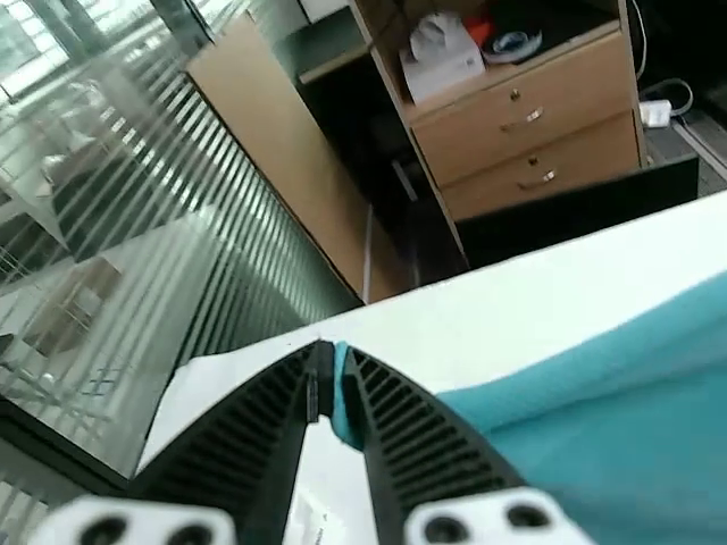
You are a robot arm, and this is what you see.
Prompt: Let me know how far beyond the surface at (x=70, y=117) the wooden drawer cabinet @ (x=534, y=126) sits along the viewing direction.
A. 20.6 inches B. 10.8 inches C. 39.3 inches
Response: A

Prompt: The surface at (x=717, y=256) or the surface at (x=6, y=521), farther from camera?
A. the surface at (x=717, y=256) B. the surface at (x=6, y=521)
Response: B

Prompt: Which is nearer in depth, the surface at (x=135, y=372) or the surface at (x=486, y=148)?
A. the surface at (x=135, y=372) B. the surface at (x=486, y=148)
Response: A

